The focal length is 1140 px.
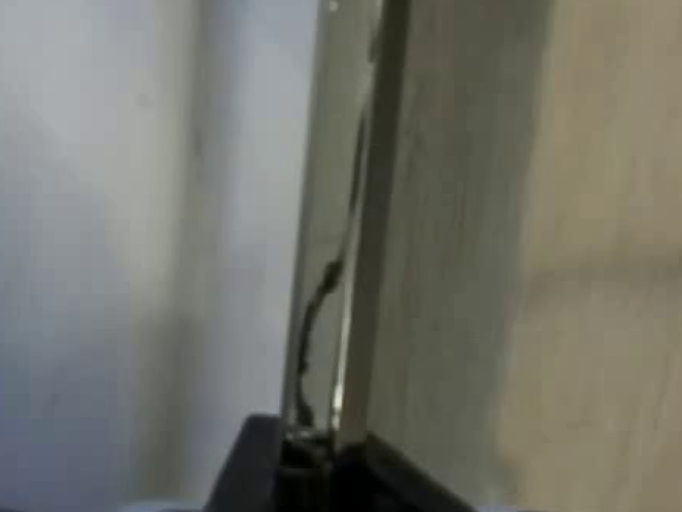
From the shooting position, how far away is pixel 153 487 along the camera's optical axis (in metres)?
0.163

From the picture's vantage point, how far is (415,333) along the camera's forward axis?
88.6cm

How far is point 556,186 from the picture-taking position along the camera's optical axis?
847 millimetres

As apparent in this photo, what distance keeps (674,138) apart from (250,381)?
27.51 inches

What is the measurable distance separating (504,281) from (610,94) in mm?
142

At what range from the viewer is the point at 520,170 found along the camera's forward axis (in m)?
0.855

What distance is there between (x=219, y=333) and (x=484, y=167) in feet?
2.328

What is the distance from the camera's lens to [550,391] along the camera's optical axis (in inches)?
33.53

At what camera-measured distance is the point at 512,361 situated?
2.823 ft

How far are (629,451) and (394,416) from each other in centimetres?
16.4

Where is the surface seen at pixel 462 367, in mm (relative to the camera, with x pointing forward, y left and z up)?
(874, -86, -83)

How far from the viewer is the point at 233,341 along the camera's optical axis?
0.551ft

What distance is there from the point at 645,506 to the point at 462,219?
234 mm

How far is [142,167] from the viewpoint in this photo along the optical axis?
16.3 centimetres

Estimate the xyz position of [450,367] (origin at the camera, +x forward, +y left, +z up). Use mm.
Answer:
(878, -77, -83)

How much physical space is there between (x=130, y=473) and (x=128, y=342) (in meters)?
0.019

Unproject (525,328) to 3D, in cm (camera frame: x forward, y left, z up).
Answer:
(85.7, -12.6, -5.3)

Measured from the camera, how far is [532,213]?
85.3 centimetres
